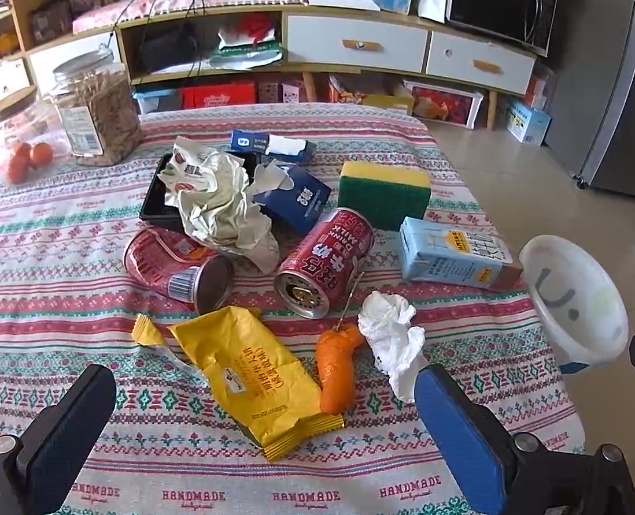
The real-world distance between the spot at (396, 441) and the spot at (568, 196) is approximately 125 cm.
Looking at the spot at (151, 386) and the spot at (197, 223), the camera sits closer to the spot at (151, 386).
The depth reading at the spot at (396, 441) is 21 cm.
